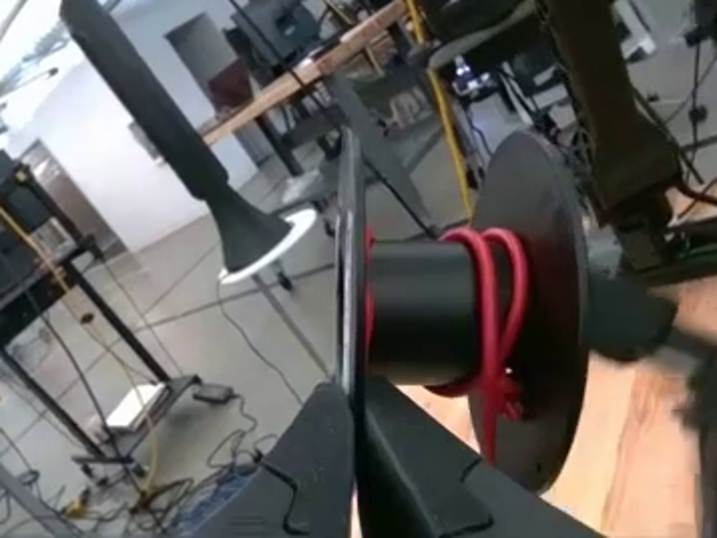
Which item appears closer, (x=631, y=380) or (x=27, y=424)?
(x=631, y=380)

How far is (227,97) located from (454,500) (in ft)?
11.771

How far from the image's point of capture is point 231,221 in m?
2.102

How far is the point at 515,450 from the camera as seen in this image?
151 millimetres

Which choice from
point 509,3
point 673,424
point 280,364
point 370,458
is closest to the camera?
point 370,458

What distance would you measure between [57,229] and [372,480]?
2797 millimetres

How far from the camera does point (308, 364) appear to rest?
2794 millimetres

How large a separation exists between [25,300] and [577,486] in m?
2.522

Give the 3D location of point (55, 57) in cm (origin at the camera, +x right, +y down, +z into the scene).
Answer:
(-230.4, -161.0, 479.6)

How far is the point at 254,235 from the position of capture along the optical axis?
212.5 centimetres

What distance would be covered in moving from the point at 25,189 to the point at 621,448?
2.528m

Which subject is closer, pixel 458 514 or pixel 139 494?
pixel 458 514

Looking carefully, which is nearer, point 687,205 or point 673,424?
point 673,424

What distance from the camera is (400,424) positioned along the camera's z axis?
0.085 m

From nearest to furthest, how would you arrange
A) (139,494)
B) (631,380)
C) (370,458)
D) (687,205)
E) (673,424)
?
(370,458) < (673,424) < (631,380) < (687,205) < (139,494)

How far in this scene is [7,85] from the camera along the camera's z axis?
474.6 centimetres

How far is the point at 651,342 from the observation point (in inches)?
9.27

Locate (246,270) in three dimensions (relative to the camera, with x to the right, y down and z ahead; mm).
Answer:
(-359, 4, 2041)

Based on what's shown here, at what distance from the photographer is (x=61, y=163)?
5034mm

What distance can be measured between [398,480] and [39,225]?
9.126 feet

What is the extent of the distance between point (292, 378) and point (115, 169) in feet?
10.156

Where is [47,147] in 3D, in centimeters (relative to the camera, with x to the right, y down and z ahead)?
(-246.4, -96.3, 497.2)

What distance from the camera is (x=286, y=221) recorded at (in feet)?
7.102
